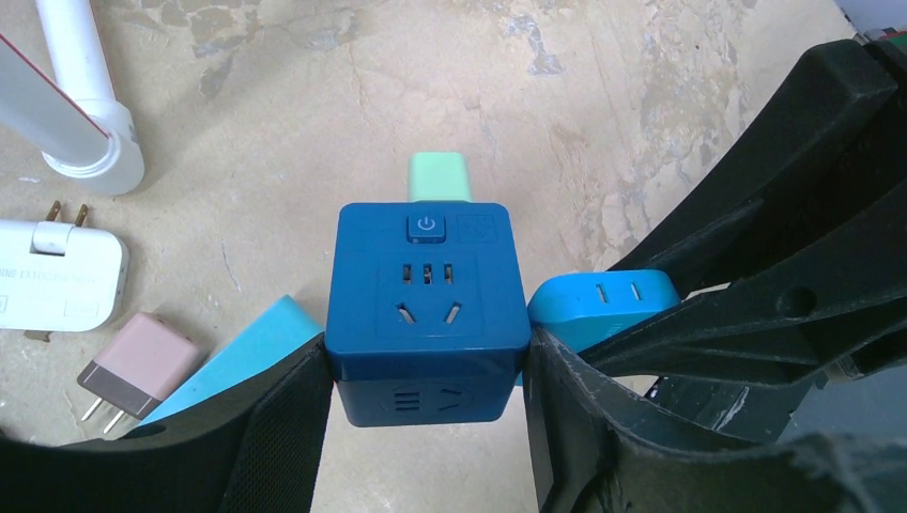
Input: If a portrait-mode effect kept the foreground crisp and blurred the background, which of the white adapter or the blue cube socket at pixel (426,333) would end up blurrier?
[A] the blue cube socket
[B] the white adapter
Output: B
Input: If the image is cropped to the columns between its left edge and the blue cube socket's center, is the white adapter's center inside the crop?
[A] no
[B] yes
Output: B
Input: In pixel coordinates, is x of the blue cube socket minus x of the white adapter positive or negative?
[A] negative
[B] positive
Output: B
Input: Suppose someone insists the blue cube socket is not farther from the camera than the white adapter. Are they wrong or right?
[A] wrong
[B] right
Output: B
